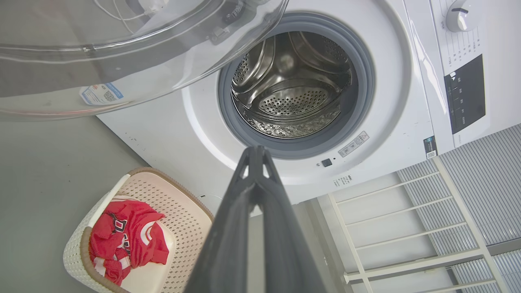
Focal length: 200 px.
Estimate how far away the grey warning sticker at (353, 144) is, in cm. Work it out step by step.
Physical size ~ 8.2 cm
Edge pixels: (341, 155), (366, 134)
Size in pixels = sqrt((366 - 341)**2 + (155 - 134)**2) = 33 px
Distance from the camera = focal length * physical size / size in pixels = 200 * 8.2 / 33 = 49.7 cm
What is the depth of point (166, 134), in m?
0.526
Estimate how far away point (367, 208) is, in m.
1.738
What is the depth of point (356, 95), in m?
0.446
